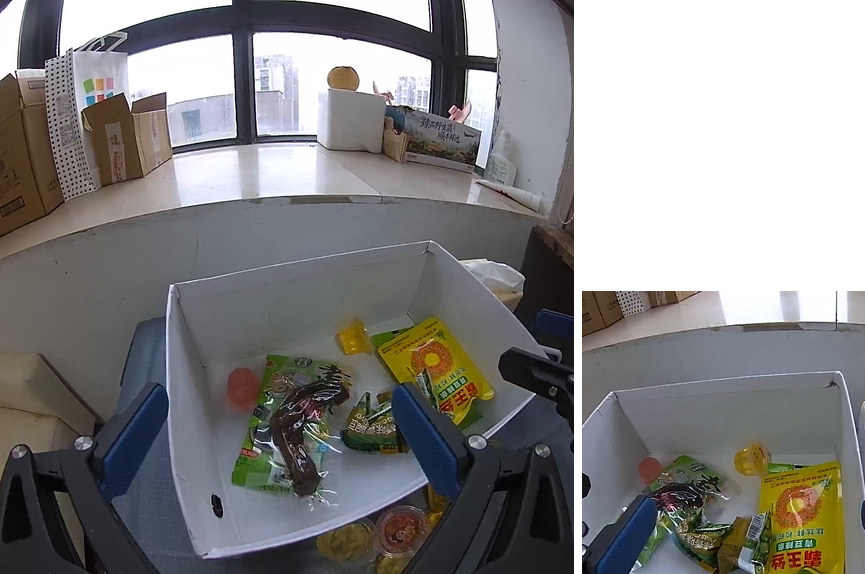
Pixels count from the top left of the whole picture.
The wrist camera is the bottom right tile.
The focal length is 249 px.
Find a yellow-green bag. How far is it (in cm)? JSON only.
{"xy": [801, 519], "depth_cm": 20.9}
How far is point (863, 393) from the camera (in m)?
0.36
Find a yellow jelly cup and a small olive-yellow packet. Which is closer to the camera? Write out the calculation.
Yellow jelly cup: pixel (752, 458), depth ≈ 29.6 cm
Small olive-yellow packet: pixel (745, 543), depth ≈ 19.8 cm
Depths: 19.8 < 29.6
Answer: small olive-yellow packet
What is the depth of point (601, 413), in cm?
27.0
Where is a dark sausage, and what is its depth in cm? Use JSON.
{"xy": [693, 491], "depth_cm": 26.7}
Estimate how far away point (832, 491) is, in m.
0.22
